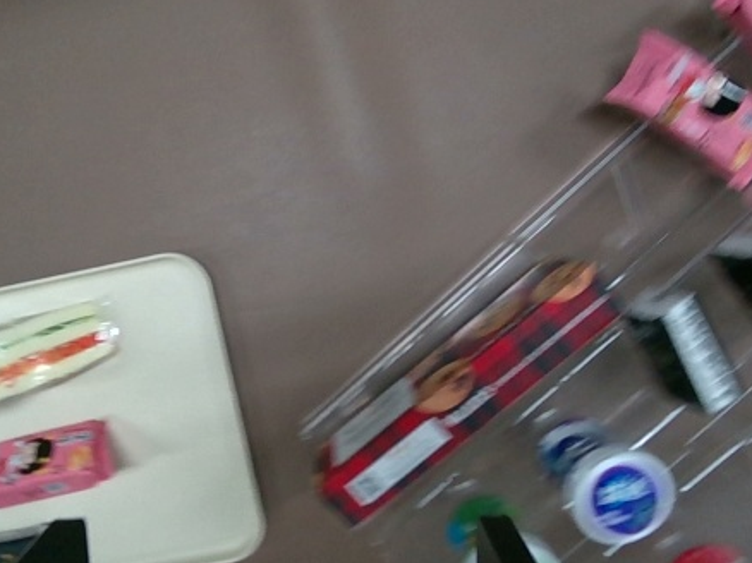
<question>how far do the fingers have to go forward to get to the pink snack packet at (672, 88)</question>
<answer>Approximately 0.333 metres</answer>
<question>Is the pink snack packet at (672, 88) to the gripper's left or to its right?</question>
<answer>Right</answer>
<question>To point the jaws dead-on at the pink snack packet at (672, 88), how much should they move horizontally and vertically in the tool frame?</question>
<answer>0.249 metres right, 0.159 metres up</answer>
